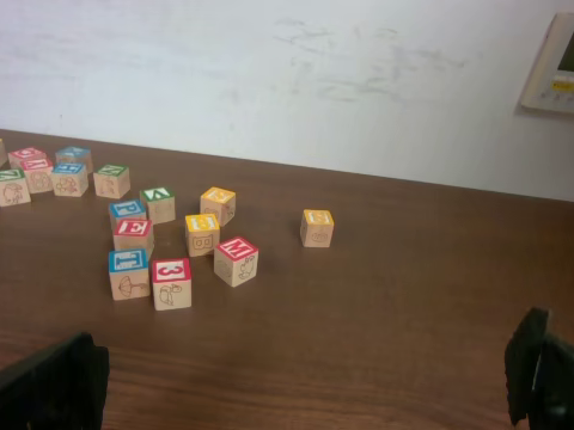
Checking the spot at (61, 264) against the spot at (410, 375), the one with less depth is the spot at (410, 375).
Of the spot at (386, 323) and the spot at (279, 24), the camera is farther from the spot at (279, 24).
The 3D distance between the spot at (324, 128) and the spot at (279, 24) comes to 160 mm.
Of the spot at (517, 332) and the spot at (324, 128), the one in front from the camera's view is the spot at (517, 332).
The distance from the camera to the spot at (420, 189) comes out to 611 mm.
